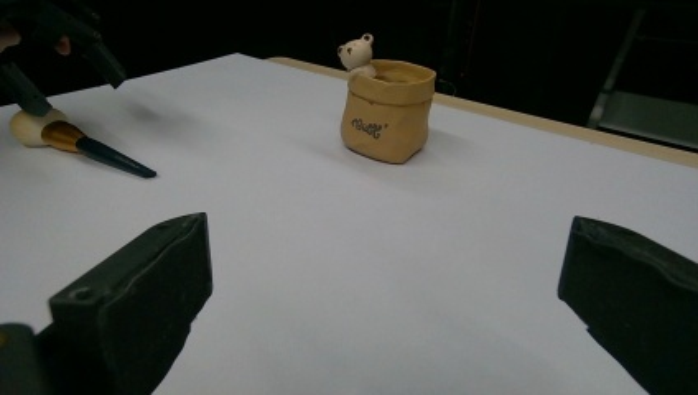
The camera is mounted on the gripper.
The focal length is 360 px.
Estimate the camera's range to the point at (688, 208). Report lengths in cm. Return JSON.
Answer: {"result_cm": 27.5}
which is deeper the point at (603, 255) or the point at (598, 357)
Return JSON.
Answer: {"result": "point at (598, 357)"}
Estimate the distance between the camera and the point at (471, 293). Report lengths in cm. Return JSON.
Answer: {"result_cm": 21.0}
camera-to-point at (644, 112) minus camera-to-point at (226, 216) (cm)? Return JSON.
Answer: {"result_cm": 109.2}
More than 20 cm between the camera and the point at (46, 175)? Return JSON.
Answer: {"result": true}
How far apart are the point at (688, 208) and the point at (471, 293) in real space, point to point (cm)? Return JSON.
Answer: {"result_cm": 20.7}
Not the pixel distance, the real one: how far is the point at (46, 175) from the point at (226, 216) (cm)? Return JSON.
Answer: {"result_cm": 19.1}
